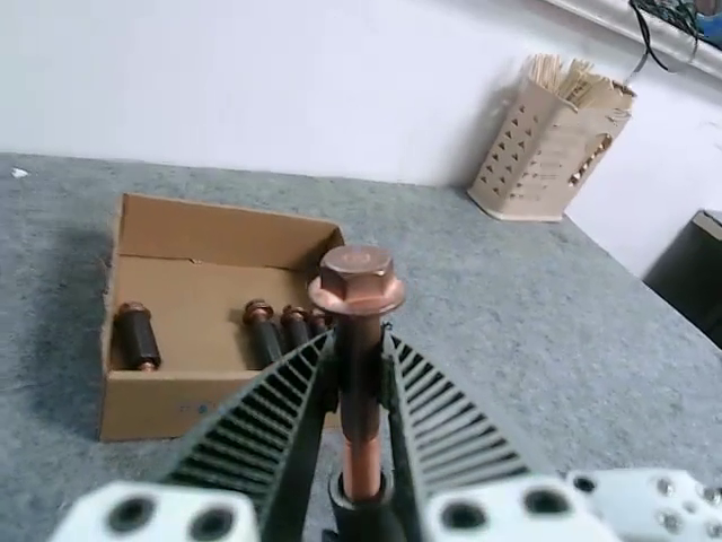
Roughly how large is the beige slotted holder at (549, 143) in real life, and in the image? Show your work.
Real span: about 15.6 cm
Opposite edges: (509, 219), (573, 106)
Span in pixels = sqrt((573 - 509)^2 + (219 - 106)^2) = 130 px
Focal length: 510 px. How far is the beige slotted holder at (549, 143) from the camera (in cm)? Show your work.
Distance = focal length * real span / span in pixels = 510 * 15.6 / 130 = 61.2 cm
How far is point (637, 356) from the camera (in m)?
0.51
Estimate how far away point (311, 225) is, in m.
0.38
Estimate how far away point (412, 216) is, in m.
0.58
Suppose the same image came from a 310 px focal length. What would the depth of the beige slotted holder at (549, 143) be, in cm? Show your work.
Distance = focal length * real span / span in pixels = 310 * 15.6 / 130 = 37.2 cm
